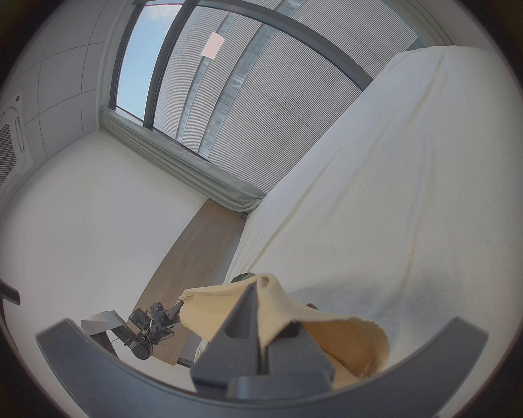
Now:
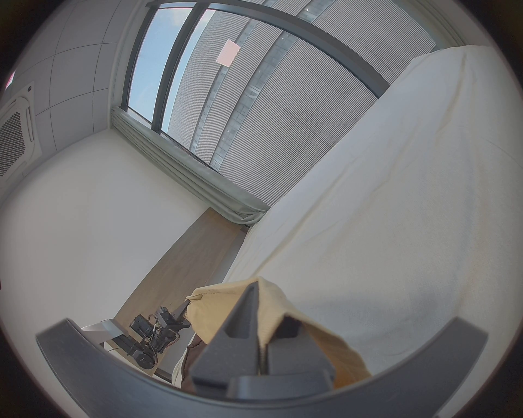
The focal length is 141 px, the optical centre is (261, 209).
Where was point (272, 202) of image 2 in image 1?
[267, 189]
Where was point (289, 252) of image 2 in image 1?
[293, 225]
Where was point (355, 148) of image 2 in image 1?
[341, 138]
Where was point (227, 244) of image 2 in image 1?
[229, 231]
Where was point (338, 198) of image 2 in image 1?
[330, 179]
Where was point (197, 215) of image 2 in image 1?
[198, 206]
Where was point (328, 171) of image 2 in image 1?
[319, 158]
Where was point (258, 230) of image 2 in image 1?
[257, 216]
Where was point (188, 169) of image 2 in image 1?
[186, 163]
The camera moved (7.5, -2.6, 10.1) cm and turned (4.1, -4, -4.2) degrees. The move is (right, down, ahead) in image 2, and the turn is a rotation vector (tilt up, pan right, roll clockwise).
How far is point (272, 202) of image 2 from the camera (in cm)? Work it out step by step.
Same point in image 1: (267, 189)
Lens distortion: small
With the camera's turn undone = (267, 189) rotated by (-4.1, 4, 4.2) degrees = (278, 200)
Parallax in x = 278 - 272 = 6 px, too small to triangulate
Depth: about 130.5 cm
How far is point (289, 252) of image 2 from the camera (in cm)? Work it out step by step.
Same point in image 1: (293, 225)
Lens distortion: small
With the camera's turn undone = (293, 225) rotated by (-4.1, 4, 4.2) degrees = (302, 238)
Parallax in y = 238 - 252 = -14 px
Pixels from centre = 238 - 209 = 29 px
Depth = (focal length * move down - pixels from centre * move ahead) / parallax = (141 * (-2.6) - 29 * 10.1) / (-14) = (-366.6 - 292.9) / (-14) = -659.5 / (-14) = 47.1 cm
